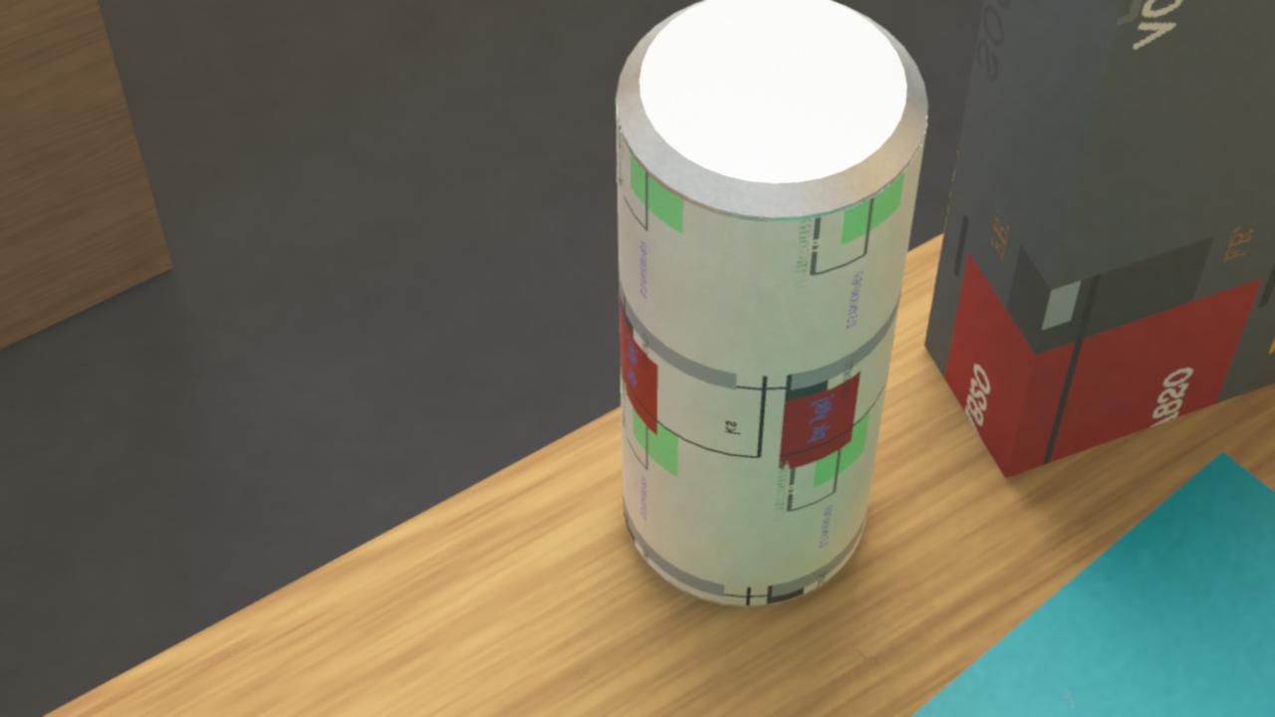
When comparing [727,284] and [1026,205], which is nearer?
[727,284]

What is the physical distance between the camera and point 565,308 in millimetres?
1665

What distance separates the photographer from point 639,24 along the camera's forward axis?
1853 mm

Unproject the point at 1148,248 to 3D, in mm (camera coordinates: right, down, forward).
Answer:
(101, -22, 417)

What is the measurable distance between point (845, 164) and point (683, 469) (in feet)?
0.287

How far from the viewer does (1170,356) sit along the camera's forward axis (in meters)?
0.455

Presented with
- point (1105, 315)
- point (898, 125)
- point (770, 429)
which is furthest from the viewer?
point (1105, 315)

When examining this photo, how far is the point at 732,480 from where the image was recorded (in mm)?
408

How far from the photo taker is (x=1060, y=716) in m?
0.435

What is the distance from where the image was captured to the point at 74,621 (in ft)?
4.912

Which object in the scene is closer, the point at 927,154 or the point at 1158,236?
the point at 1158,236

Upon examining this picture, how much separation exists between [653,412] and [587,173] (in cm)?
135.5

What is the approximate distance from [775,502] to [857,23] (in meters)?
0.099

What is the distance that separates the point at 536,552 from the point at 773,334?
0.110 meters

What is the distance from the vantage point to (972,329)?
1.509 feet

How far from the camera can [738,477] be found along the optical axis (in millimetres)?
407

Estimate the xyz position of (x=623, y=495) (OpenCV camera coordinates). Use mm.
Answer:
(-3, 29, 455)
